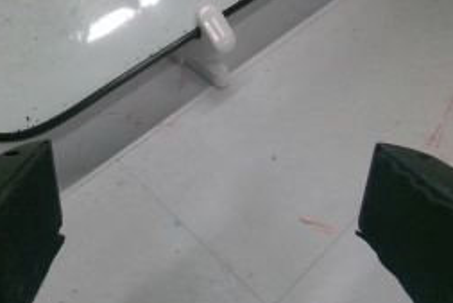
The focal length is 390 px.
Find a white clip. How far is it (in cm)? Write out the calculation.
Location: (203, 54)
Endpoints: (200, 75), (226, 18)
Apparent size = sqrt((226 - 200)^2 + (75 - 18)^2) = 63 px
Real size ≈ 3.2 cm
Depth = focal length * real size / apparent size = 390 * 3.2 / 63 = 19.8 cm
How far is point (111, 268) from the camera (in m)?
0.153
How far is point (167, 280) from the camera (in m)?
0.150
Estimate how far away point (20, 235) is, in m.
0.080
